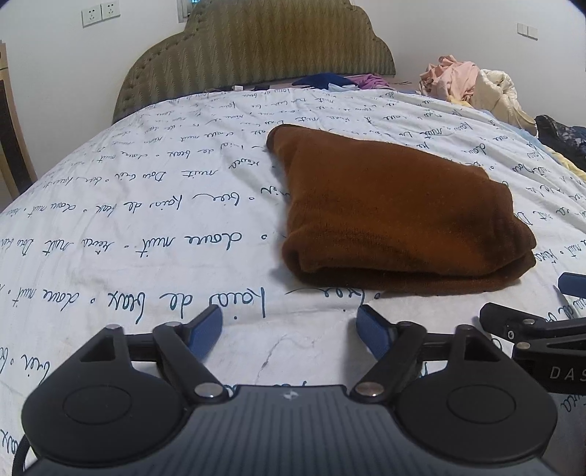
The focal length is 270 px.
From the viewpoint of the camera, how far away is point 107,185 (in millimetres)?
296

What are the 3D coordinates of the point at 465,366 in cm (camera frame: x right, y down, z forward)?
(5.0, 3.5, 6.1)

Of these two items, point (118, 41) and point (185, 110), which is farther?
point (118, 41)

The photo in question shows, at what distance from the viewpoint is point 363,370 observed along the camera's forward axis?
0.133m

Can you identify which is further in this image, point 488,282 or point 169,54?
point 169,54

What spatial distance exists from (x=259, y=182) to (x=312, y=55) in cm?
153.5

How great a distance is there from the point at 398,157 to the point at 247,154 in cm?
20.0

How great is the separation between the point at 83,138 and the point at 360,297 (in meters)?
1.268

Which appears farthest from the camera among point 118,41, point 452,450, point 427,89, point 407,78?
point 407,78

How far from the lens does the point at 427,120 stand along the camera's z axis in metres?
0.479

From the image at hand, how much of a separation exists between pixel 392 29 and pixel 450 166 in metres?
2.395

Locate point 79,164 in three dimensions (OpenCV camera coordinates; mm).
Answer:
(-347, -129, 341)

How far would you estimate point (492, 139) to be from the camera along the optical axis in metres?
0.398

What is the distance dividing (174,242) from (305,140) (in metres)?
0.163

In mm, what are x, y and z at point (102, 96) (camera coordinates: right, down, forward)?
(-797, -621, 839)

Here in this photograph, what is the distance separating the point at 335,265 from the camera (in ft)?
0.523

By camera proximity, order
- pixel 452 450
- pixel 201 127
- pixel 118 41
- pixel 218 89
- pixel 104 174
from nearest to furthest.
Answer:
pixel 452 450, pixel 104 174, pixel 201 127, pixel 118 41, pixel 218 89

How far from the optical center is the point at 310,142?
25.8 cm

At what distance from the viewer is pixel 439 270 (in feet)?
0.529

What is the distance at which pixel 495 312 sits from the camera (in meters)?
0.125

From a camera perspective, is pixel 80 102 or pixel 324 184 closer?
pixel 324 184

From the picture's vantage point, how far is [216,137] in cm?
40.6

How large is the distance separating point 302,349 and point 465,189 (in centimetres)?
17.8
